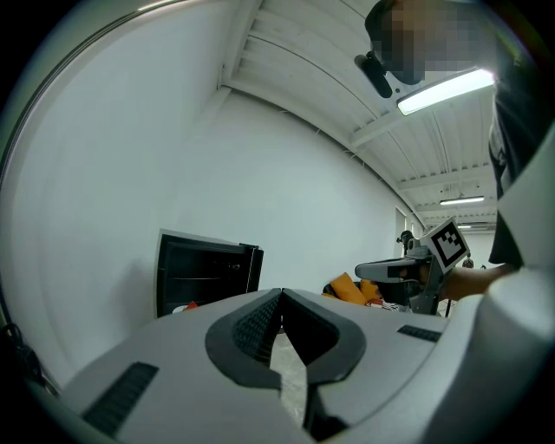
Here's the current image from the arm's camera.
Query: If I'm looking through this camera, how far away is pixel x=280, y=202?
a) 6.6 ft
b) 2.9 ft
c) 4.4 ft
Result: c
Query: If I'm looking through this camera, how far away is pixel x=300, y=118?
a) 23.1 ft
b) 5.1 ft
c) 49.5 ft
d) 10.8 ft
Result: b
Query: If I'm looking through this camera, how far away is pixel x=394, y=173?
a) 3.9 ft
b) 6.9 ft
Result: b
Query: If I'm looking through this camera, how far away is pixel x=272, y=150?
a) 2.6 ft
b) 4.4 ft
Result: b
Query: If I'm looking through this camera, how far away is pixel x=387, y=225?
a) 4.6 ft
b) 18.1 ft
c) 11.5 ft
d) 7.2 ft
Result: d
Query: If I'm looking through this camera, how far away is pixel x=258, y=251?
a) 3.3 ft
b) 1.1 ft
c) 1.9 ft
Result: c
